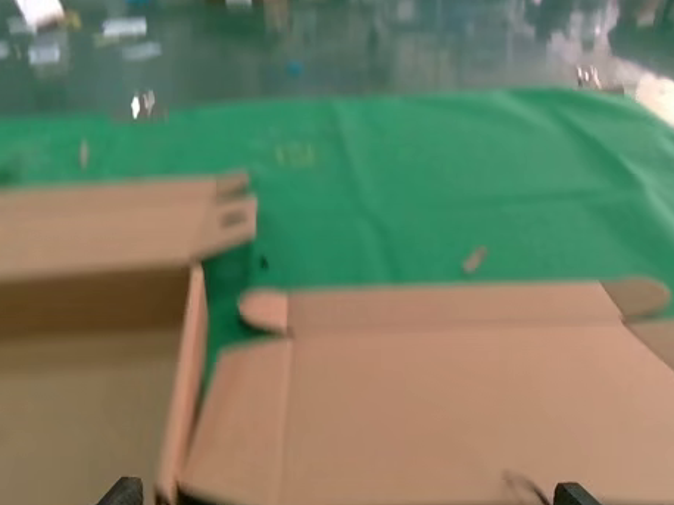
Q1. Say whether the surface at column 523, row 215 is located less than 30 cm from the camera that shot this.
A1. no

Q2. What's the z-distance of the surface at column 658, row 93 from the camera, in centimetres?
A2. approximately 295.1 cm

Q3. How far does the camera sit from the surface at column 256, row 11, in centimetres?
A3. approximately 416.7 cm

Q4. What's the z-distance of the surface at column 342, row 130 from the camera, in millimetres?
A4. approximately 681 mm

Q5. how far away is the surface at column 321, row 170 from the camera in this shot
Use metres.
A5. approximately 0.605 m

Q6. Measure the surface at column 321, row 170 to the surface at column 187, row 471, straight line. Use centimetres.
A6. approximately 38.9 cm

